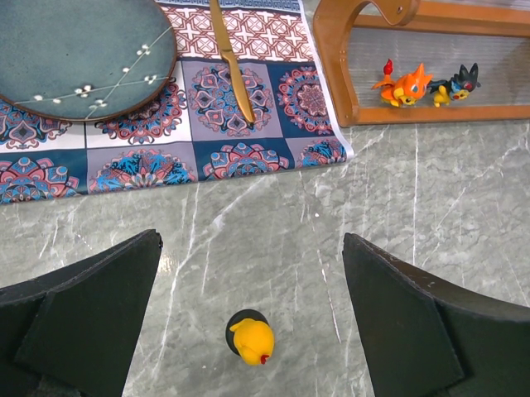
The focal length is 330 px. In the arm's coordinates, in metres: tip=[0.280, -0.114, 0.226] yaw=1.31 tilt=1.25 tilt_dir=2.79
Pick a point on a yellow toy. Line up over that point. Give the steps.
Yellow toy: pixel (249, 332)
Where the gripper would land: (205, 285)
Error right in the picture ≈ 0.037 m
Error up in the picture ≈ -0.046 m
Picture right, in the arm's axes = (cos(yaw), sin(yaw)) = (cos(1.31), sin(1.31)) = (0.258, 0.966)
Picture up, in the arm's axes = (-sin(yaw), cos(yaw)) = (-0.966, 0.258)
Move = error right * picture right + error up * picture up = 0.037 * (0.258, 0.966) + (-0.046) * (-0.966, 0.258) = (0.054, 0.024) m
New position = tip + move = (0.280, -0.114) + (0.054, 0.024) = (0.334, -0.090) m
Length of the move = sqrt(0.054^2 + 0.024^2) = 0.059 m
Lined up already (within 0.02 m)? 0.059 >= 0.02, so no
